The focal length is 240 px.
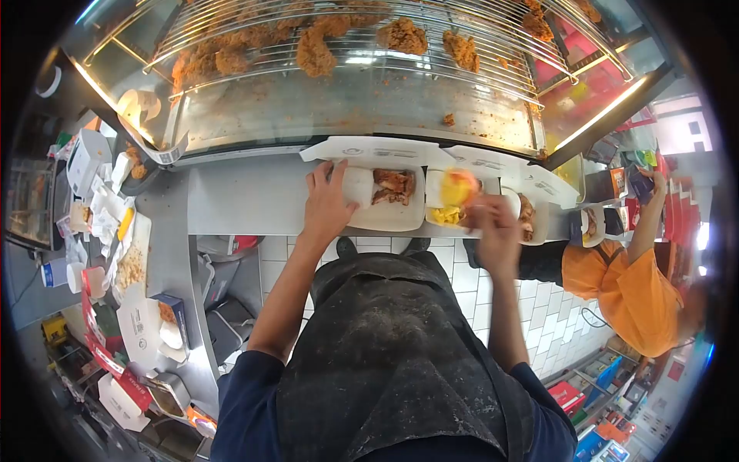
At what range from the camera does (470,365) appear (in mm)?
200

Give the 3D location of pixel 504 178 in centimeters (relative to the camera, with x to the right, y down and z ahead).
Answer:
(36.5, -15.8, 53.0)

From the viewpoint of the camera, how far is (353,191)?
46.8 cm

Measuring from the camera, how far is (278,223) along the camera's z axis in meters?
0.518

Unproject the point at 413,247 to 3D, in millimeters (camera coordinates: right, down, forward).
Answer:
(264, 47, 1275)

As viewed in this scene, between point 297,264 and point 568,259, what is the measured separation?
35.51 inches

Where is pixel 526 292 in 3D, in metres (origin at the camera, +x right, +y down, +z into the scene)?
(1.171, 0.394, 1.407)

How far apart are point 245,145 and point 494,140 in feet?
1.577

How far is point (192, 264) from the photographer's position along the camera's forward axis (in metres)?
0.520

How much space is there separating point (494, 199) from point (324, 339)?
30.0 cm

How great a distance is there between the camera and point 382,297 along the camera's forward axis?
1.117 feet

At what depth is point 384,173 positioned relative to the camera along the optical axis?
49.8cm

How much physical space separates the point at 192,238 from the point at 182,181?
6.30 inches

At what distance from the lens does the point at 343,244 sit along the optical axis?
1288 mm

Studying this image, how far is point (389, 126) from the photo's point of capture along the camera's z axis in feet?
1.253

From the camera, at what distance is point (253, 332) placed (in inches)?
13.76
